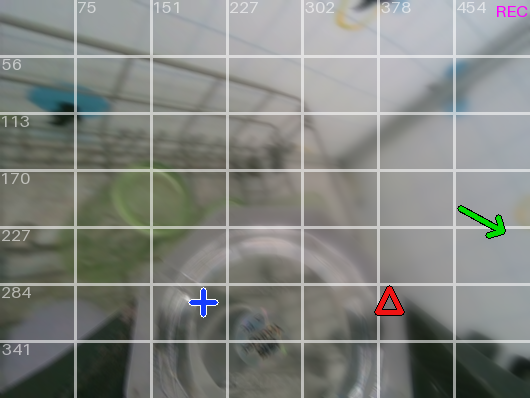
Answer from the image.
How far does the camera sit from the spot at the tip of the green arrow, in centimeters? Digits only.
60.6

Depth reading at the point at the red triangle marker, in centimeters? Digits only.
7.7

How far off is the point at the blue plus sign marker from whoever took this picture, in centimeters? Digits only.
9.6

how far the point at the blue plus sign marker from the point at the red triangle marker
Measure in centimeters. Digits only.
5.2

